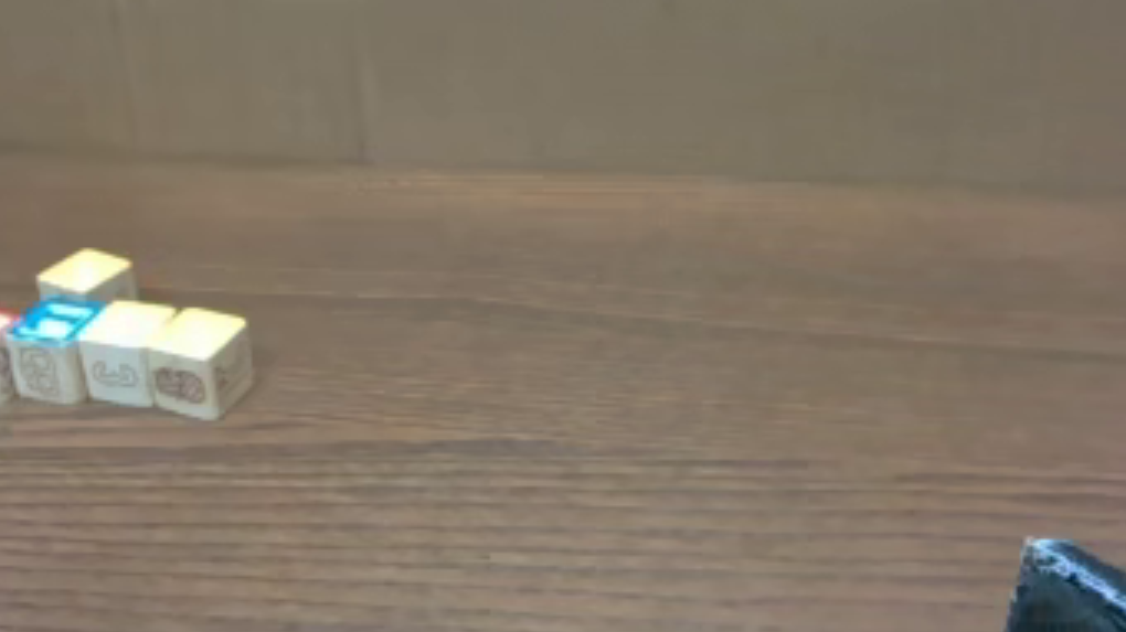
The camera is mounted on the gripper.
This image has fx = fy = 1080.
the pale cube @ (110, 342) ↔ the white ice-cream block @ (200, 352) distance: 3.8 cm
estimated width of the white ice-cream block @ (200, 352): 4.1 cm
